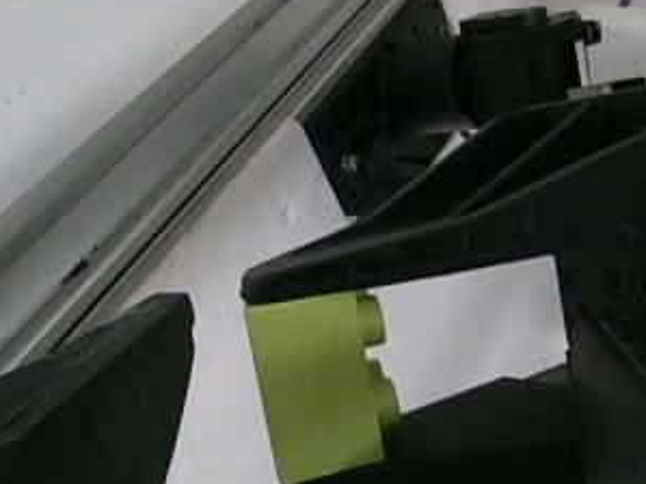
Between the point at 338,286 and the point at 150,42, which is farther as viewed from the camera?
the point at 150,42

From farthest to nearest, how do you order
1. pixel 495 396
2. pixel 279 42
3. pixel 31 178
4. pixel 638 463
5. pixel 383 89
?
pixel 383 89
pixel 279 42
pixel 31 178
pixel 495 396
pixel 638 463

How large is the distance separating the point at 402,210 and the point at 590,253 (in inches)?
1.83

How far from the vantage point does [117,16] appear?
1.311 feet

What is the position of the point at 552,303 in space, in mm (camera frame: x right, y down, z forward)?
(229, 61, 832)

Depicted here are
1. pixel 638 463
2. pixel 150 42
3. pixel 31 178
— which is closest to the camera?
pixel 638 463

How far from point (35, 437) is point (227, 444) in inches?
14.37

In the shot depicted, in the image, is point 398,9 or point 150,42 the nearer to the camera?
point 150,42

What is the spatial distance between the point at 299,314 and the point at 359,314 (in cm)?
1.1

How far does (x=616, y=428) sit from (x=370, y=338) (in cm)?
4.9

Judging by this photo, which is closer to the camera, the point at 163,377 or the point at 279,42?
the point at 163,377

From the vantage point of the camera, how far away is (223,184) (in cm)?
45.0

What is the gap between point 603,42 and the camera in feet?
1.513

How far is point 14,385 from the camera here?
0.341 ft

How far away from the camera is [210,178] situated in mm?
455

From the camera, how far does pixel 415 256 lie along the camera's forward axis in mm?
139

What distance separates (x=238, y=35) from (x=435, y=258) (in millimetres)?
364

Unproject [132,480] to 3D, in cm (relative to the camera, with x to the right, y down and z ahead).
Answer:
(-2.7, 3.4, 12.5)

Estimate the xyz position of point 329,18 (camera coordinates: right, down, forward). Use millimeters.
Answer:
(5, -145, 550)

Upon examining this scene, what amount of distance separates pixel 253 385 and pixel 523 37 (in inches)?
9.63

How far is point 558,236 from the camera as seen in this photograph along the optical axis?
0.434 ft

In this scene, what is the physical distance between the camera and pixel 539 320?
0.804 meters

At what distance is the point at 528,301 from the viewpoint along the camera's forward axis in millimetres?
785
